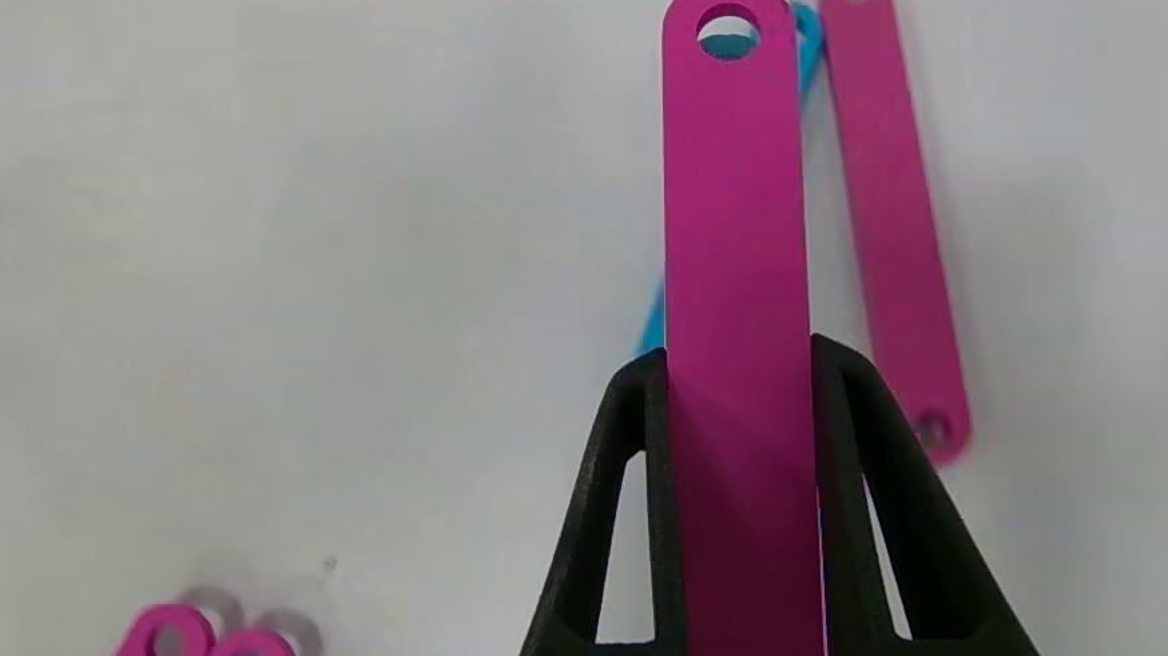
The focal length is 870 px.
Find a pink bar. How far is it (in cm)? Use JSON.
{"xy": [738, 356], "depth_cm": 12.1}
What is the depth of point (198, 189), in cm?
22.9
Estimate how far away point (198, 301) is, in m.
0.222
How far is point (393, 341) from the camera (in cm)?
21.5
